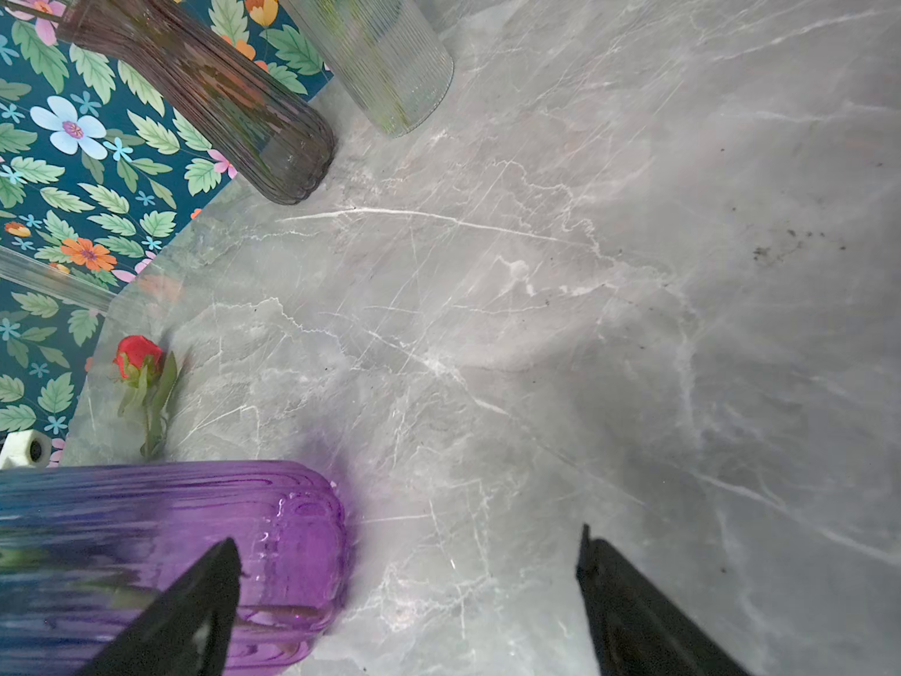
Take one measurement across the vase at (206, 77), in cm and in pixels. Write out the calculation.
True span ≈ 7.3 cm
Edges: (180, 113), (231, 45)
Span in the image = √((231 - 180)² + (113 - 45)²) = 85 px
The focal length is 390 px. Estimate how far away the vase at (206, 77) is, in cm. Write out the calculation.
Distance from the camera = focal length · true span / span in the image = 390 · 7.3 / 85 = 33.5 cm
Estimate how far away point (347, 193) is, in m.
0.378
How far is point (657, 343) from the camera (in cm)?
17.3
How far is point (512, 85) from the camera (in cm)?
28.9
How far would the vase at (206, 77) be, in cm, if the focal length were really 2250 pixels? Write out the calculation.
Distance from the camera = focal length · true span / span in the image = 2250 · 7.3 / 85 = 193.2 cm
